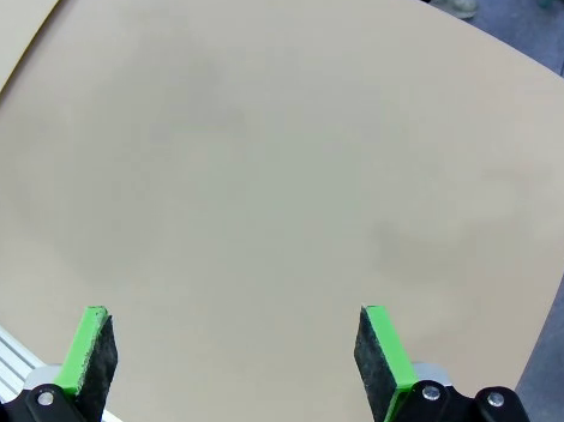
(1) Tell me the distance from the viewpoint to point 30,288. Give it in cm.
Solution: Roughly 43.7 cm from the viewpoint.
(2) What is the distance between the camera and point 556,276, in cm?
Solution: It's about 41.3 cm away.
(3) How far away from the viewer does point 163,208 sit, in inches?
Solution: Point 163,208 sits about 17.6 in away.
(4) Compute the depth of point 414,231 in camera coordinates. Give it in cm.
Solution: Around 43.2 cm.
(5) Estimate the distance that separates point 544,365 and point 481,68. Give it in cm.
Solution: I get 118.9 cm.
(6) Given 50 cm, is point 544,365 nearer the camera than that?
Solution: No.
